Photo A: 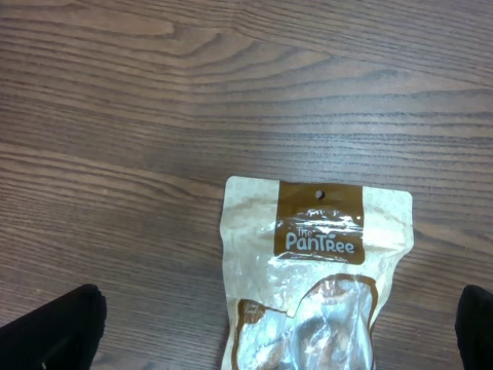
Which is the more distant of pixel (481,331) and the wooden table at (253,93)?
Of pixel (481,331) and the wooden table at (253,93), the more remote from the camera is the wooden table at (253,93).
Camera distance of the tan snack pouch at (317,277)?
Judging by eye, the tan snack pouch at (317,277) is 0.250 m from the camera.
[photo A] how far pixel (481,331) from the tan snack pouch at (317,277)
In the real scene, pixel (481,331) and the tan snack pouch at (317,277) are separated by 0.180 m, point to point.
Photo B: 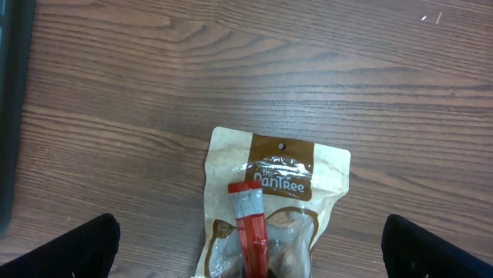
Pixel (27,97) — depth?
In camera coordinates, pixel (27,97) has a depth of 0.269 m.
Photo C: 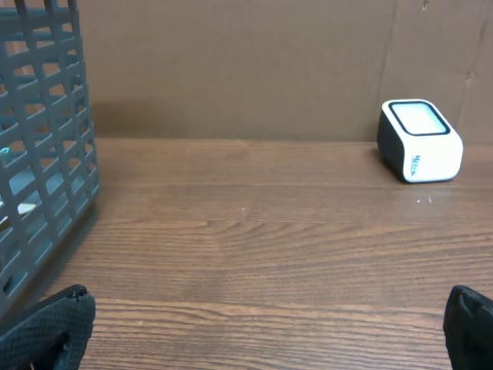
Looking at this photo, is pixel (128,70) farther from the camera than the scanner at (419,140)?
Yes.
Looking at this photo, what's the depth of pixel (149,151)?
In camera coordinates, pixel (149,151) has a depth of 0.582 m.
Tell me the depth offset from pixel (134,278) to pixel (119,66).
The camera's distance to pixel (119,66) is greater than its distance to pixel (134,278) by 0.261 m.
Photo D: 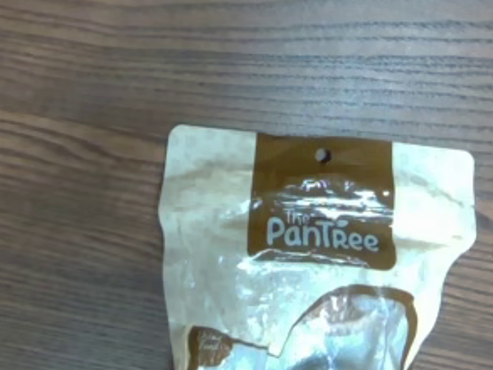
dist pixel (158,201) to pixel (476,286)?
The Euclidean distance from pixel (158,201) to pixel (476,286) measures 0.171 m.
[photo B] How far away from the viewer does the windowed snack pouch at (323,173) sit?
The range from the camera to the windowed snack pouch at (323,173) is 0.268 m.
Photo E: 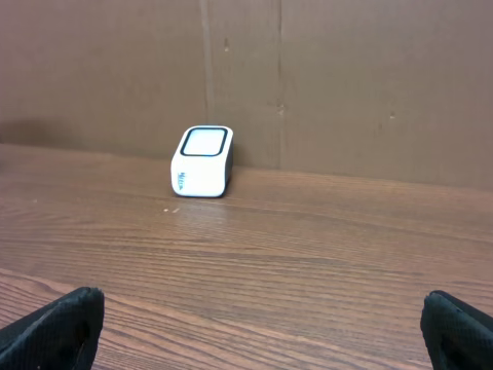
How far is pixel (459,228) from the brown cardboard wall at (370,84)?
A straight line from pixel (459,228) to the brown cardboard wall at (370,84) would be 0.257 m long.
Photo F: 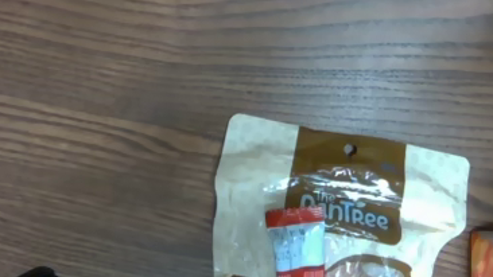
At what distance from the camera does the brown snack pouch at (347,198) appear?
The brown snack pouch at (347,198) is at a depth of 0.256 m.
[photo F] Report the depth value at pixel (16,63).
From where the picture was taken, pixel (16,63) is about 0.289 m away.
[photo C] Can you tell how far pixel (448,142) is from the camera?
Relative to the camera, pixel (448,142) sits at a depth of 0.443 m.
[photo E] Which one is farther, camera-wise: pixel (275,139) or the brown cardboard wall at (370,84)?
In terms of distance to the camera, between pixel (275,139) and the brown cardboard wall at (370,84) the larger belongs to pixel (275,139).
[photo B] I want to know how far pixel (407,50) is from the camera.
The distance from the camera to pixel (407,50) is 0.275 m.
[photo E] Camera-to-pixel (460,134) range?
Pixel (460,134) is at a depth of 0.511 m.
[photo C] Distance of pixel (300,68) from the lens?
Judging by eye, pixel (300,68) is 0.555 m from the camera.
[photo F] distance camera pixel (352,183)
Pixel (352,183) appears at a camera distance of 0.258 m.
